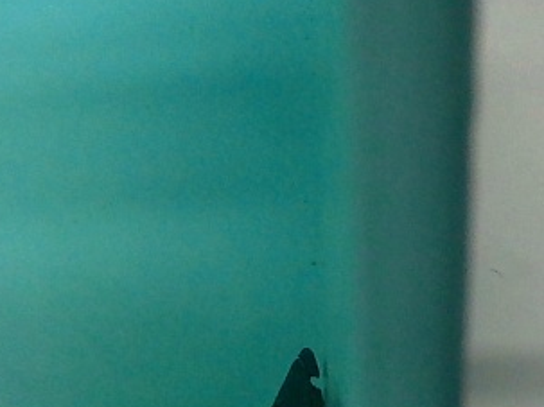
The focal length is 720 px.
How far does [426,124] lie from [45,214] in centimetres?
8.5

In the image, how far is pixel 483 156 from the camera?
175 millimetres

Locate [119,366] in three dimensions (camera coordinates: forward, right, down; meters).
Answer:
(0.155, -0.033, 0.036)

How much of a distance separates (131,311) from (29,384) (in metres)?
0.030

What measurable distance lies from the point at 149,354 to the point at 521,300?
90 millimetres

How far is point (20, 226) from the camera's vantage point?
0.510 ft

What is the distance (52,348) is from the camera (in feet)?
0.514

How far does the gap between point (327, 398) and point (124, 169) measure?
0.081 metres

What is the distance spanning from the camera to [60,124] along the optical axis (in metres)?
0.152

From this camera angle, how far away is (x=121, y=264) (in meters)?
0.154

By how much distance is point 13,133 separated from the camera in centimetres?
15.3

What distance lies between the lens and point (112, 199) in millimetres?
153

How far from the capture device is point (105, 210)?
153 mm

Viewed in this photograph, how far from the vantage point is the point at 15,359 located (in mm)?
158

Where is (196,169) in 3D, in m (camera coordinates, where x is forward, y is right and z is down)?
(0.151, -0.016, -0.007)

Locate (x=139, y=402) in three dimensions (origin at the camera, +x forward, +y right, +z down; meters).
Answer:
(0.155, -0.029, 0.044)

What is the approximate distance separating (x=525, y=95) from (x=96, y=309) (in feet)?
0.366
